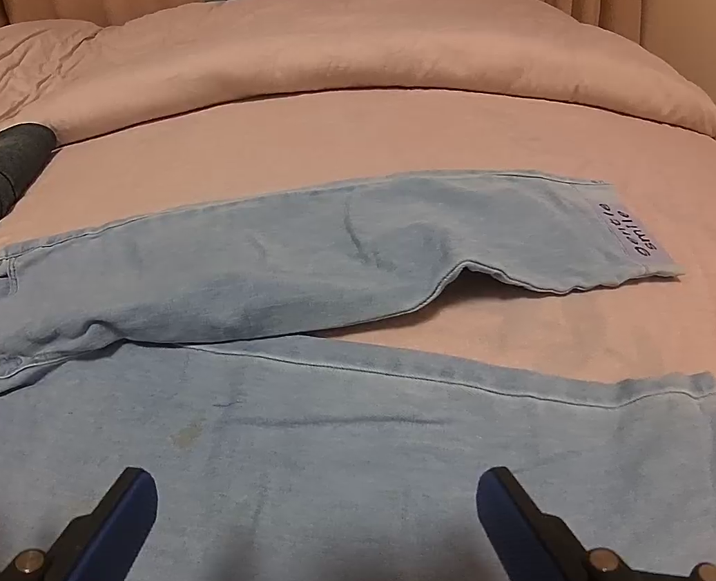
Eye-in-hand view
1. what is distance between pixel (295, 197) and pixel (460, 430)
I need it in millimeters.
around 244 mm
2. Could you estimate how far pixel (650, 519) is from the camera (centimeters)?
around 15.7 cm
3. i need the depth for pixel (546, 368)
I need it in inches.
around 9.0 in
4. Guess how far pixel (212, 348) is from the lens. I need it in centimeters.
around 24.5 cm
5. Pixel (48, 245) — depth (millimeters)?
around 332 mm
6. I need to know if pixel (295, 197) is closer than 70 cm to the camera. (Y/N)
Y
